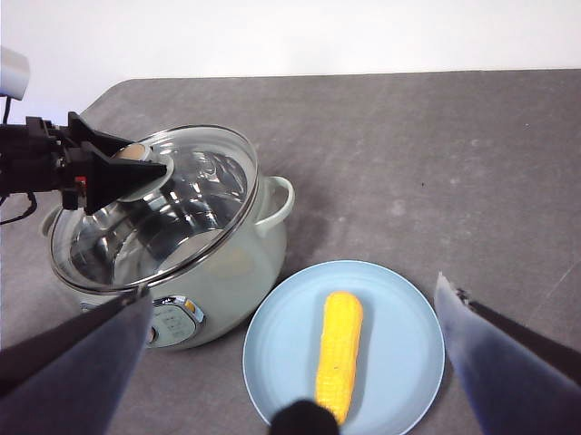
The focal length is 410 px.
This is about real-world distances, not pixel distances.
Input: Judging from the image, how far is the spot at pixel [140, 311] from the spot at pixel [416, 398]? Roughly is fine.
Output: approximately 13 inches
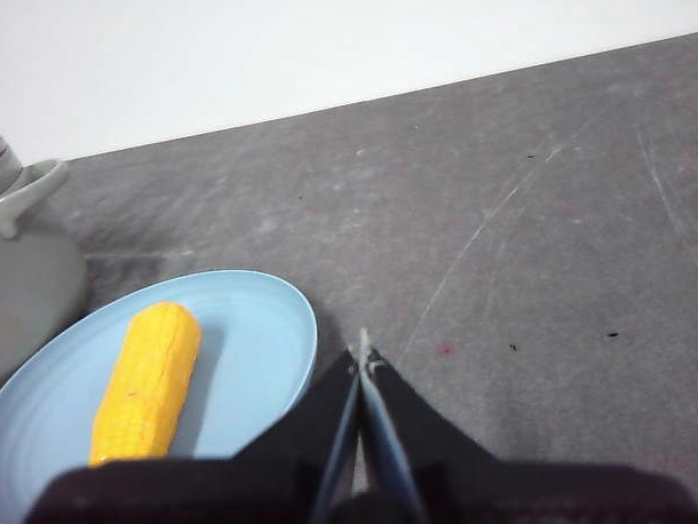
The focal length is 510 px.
Input: Judging from the image, how far is the spot at pixel [286, 216] from the spot at pixel [531, 342]? Roughly is fine.
Output: approximately 11 inches
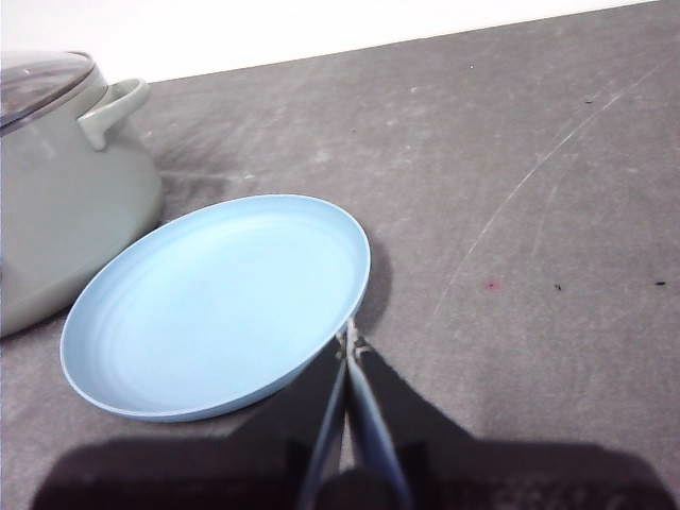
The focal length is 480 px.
Input: Judging from the image, how far is the spot at pixel [306, 101] from the spot at pixel [663, 138]? Roughly is fine.
Output: approximately 15 inches
